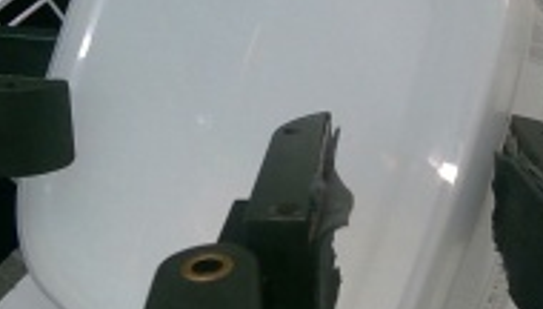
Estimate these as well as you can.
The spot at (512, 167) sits 4 inches from the camera.
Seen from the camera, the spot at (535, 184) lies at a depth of 3 inches.
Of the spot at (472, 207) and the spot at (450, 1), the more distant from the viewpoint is the spot at (450, 1).
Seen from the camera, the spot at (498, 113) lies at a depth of 4 inches.
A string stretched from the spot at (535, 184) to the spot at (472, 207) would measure 1 inch.
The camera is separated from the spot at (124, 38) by 7 inches.
